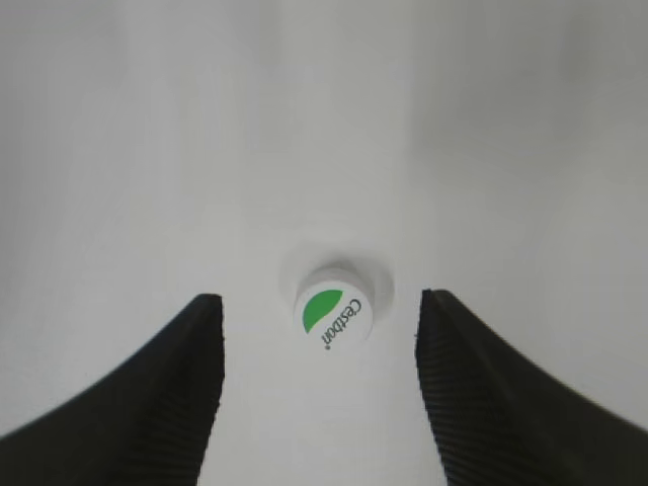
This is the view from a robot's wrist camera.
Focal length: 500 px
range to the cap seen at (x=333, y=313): 20.2cm
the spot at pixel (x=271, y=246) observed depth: 22.4cm
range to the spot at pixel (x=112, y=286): 23.3cm
